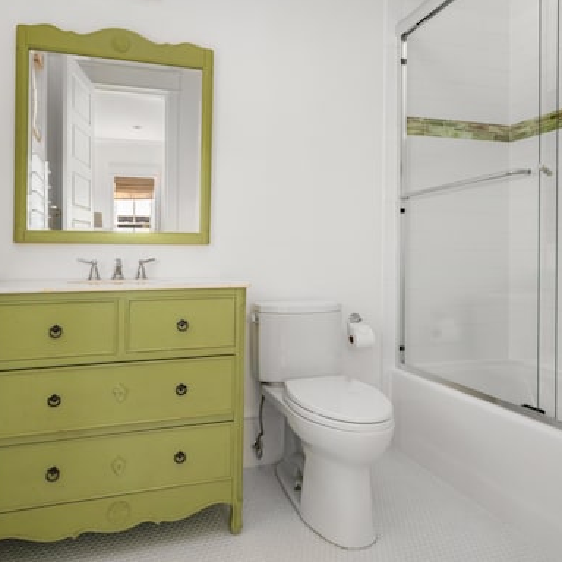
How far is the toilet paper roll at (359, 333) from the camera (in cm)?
218.9
